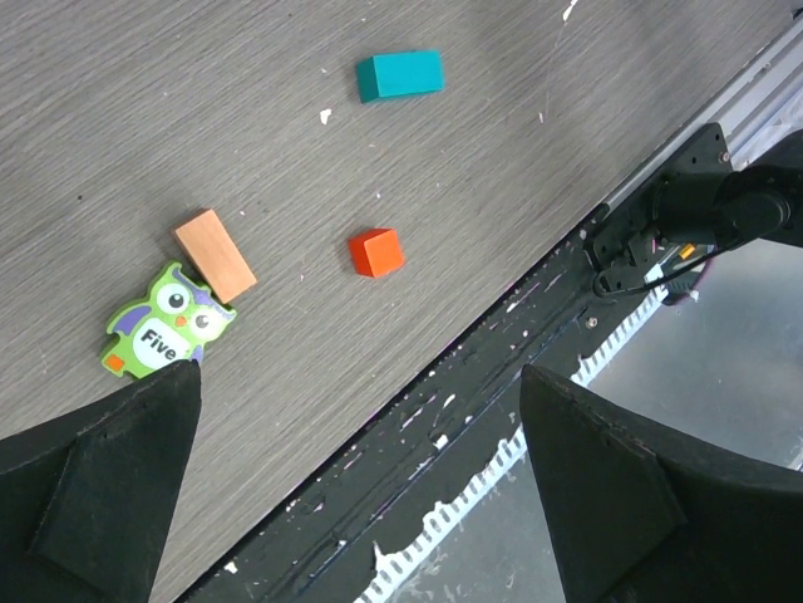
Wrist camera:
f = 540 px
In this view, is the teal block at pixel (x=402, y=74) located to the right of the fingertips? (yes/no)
yes
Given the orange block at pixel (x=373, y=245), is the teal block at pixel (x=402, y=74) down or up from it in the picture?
up
